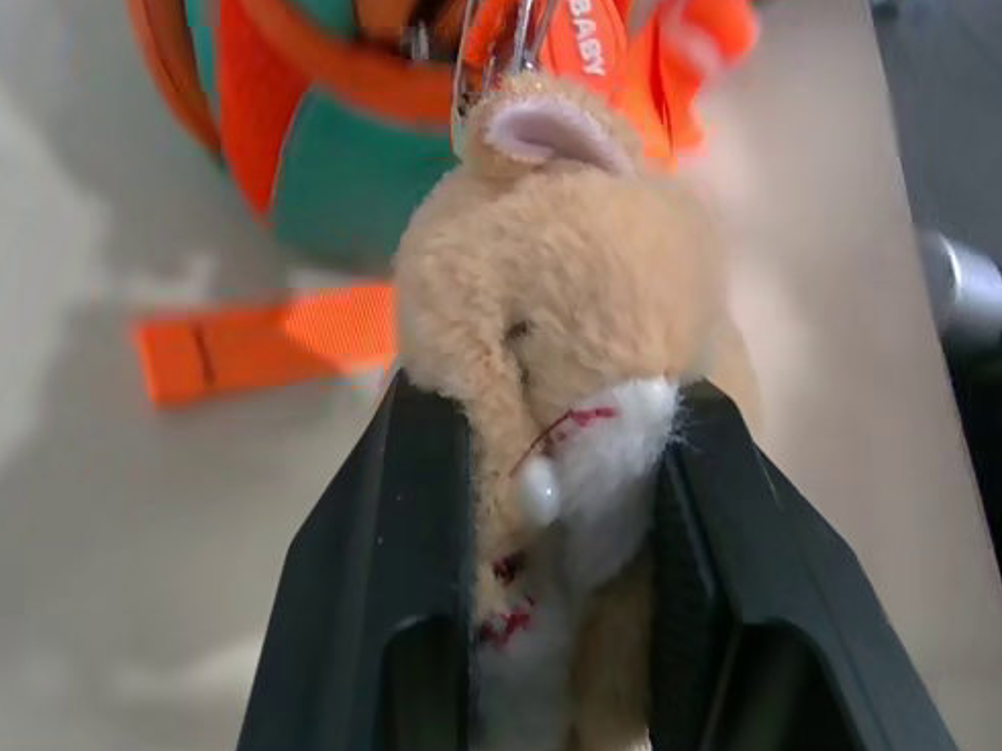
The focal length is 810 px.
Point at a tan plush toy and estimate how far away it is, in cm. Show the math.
Position in the image: (547, 352)
Opposite edges: (525, 76), (636, 740)
Size in pixels = sqrt((636 - 525)**2 + (740 - 76)**2) = 673 px
Actual size ~ 6.5 cm
Depth = focal length * actual size / size in pixels = 810 * 6.5 / 673 = 7.8 cm
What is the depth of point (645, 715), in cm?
7.4
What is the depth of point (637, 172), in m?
0.085
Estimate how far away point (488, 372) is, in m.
0.073
